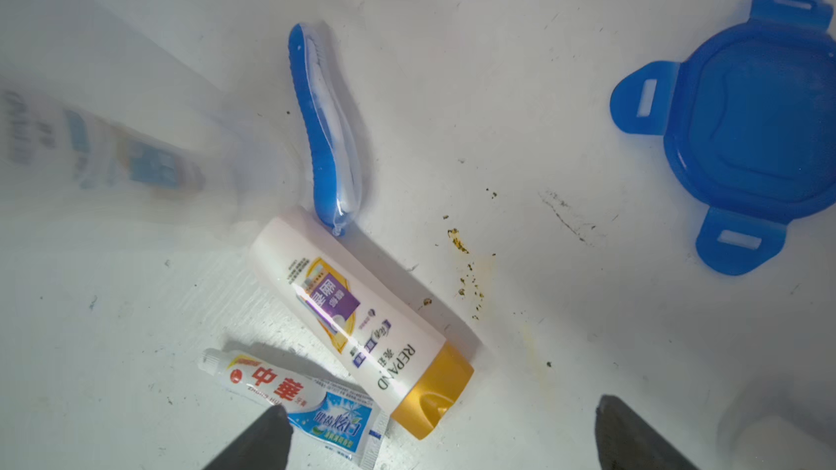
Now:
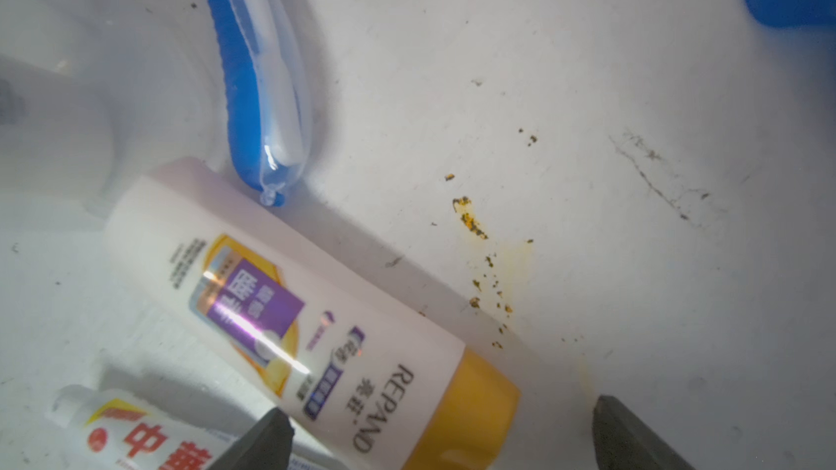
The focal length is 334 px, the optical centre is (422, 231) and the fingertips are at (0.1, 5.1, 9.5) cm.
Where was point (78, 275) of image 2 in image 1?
[208, 280]
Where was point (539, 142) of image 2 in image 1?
[498, 196]
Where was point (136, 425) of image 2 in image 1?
[257, 368]
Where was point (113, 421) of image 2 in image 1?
[243, 365]
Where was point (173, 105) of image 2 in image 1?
[275, 173]
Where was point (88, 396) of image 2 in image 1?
[222, 354]
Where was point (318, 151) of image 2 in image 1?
[365, 202]
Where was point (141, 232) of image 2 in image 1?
[273, 251]
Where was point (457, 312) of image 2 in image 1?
[451, 298]
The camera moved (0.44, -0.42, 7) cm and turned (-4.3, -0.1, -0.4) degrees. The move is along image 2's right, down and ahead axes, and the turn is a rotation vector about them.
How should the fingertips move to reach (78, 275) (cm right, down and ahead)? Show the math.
Match in image 1: (208, 280)
Lens distortion: small
With the camera's turn undone = (208, 280) rotated by (4.3, 0.1, 0.4) degrees = (210, 253)
Disparity in x = 210 - 78 = 132 px
Pixels from centre = 210 - 422 = -212 px
Depth = (focal length * move right - pixels from centre * move ahead) / disparity = (334 * 0.44 - (-212) * 7) / 132 = (146.96 - (-1484)) / 132 = 1630.96 / 132 = 12.4 cm
Right of the camera ~ -12.9 cm
Down from the camera ~ 1.5 cm
From the fingertips = (right, down, depth) - fingertips = (-12.9, 1.5, 12.4) - (0.1, 5.1, 9.5) = (-13.0, -3.6, 2.9) cm
Would the fingertips close on that exact spot? no
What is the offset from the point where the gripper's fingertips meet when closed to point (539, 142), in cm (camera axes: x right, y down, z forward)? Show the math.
Match in image 1: (498, 196)
Lens distortion: small
With the camera's turn undone = (498, 196) rotated by (4.3, 0.1, 0.4) degrees = (500, 171)
Disparity in x = 500 - 539 = -39 px
Pixels from centre = 500 - 422 = 78 px
Depth = (focal length * move right - pixels from centre * move ahead) / disparity = (334 * 0.44 - 78 * 7) / (-39) = (146.96 - 546) / (-39) = -399.04 / (-39) = 10.2 cm
Right of the camera = (x - centre x) * depth / focal length = (539 - 422) * 10.2 / 334 = 3.6 cm
Down from the camera = (y - centre y) * depth / focal length = (142 - 231) * 10.2 / 334 = -2.7 cm
From the fingertips = (right, down, depth) - fingertips = (3.6, -2.7, 10.2) - (0.1, 5.1, 9.5) = (3.5, -7.8, 0.7) cm
Would the fingertips close on that exact spot? no
